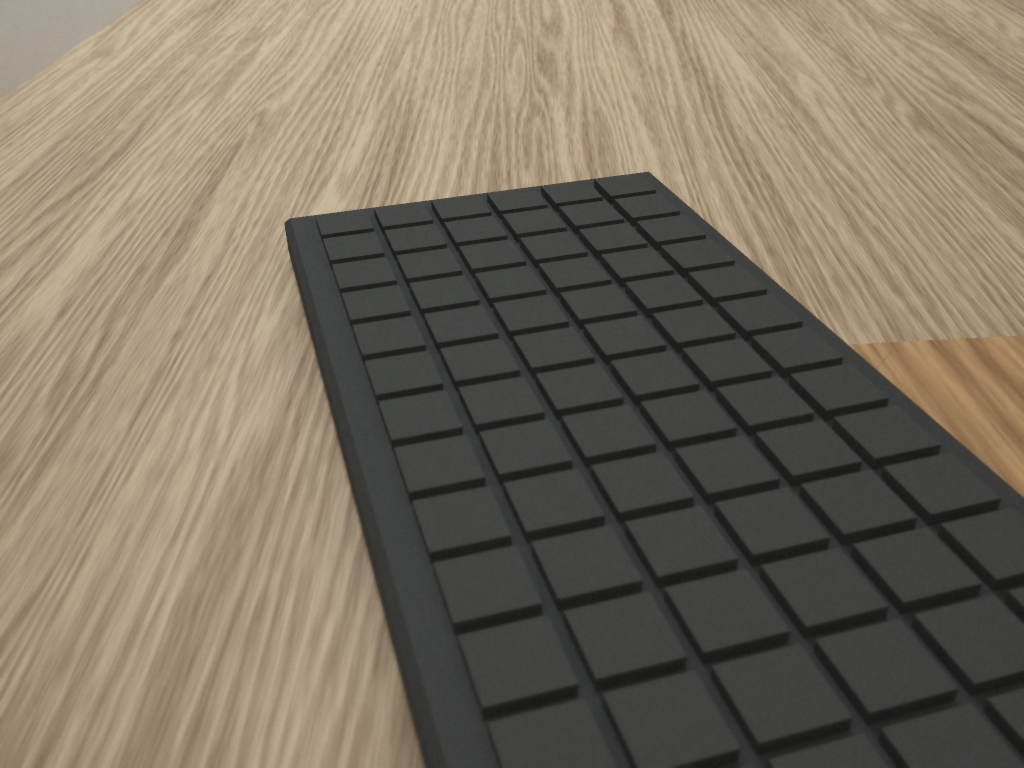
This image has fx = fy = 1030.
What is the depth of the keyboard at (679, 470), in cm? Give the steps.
Actual size ≈ 13.6 cm
Endpoints: (347, 470), (992, 470)
Size in pixels = 992 - 347 = 645 px
Distance from the camera = focal length × actual size / size in pixels = 1030 × 13.6 / 645 = 21.7 cm
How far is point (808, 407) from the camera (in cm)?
23.0
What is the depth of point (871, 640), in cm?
17.1
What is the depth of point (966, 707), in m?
0.159
